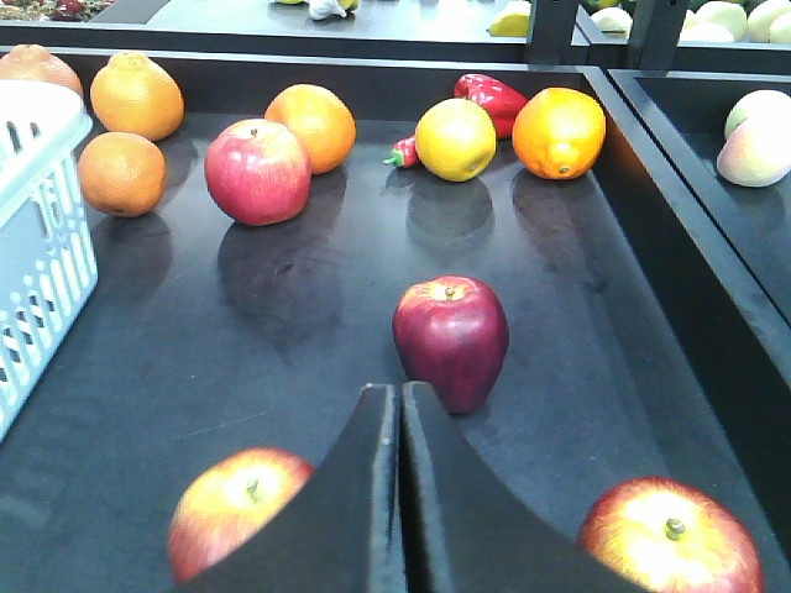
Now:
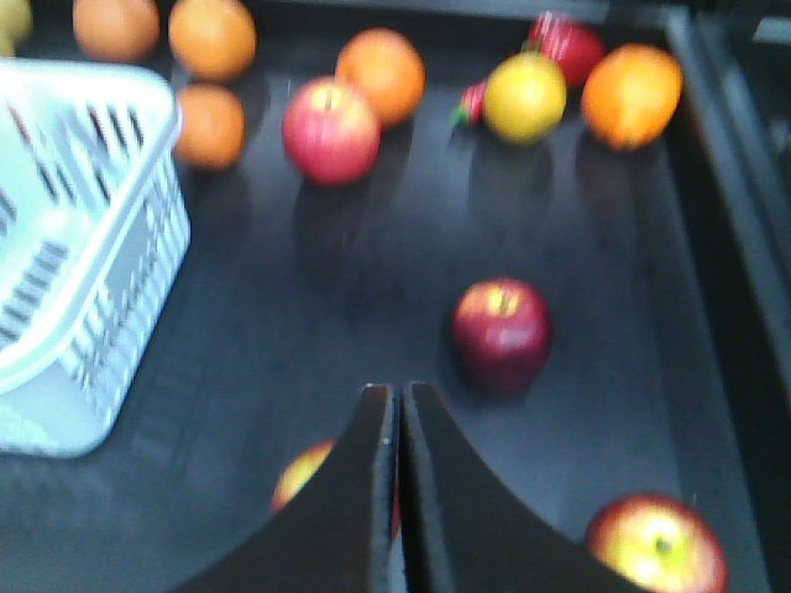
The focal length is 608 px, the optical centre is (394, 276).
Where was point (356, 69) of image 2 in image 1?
[285, 115]
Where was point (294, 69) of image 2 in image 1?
hidden
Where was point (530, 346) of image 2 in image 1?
[483, 338]
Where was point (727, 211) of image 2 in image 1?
[672, 210]
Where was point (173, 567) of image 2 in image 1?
out of view
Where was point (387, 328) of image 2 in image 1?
[324, 356]
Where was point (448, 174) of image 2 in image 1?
[384, 212]
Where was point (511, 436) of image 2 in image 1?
hidden
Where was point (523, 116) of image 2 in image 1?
[457, 147]
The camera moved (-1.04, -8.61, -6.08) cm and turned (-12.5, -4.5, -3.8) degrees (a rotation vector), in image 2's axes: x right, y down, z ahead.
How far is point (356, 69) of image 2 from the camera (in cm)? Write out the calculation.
Same point in image 1: (285, 115)
Lens distortion: small
With the camera's turn undone = (285, 115) rotated by (12.5, 4.5, 3.8) degrees = (343, -42)
Disparity in y = -42 - 69 = -111 px
Pixels from centre = -42 - 276 = -318 px
Depth = (focal length * move down - pixels from centre * move ahead) / disparity = (608 * (-8.61) - (-318) * (-6.08)) / (-111) = (-5234.88 - 1933.44) / (-111) = -7168.32 / (-111) = 64.6 cm
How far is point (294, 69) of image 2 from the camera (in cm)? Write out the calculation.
Same point in image 1: hidden, so can't triangulate
Depth by eye: about 77.4 cm
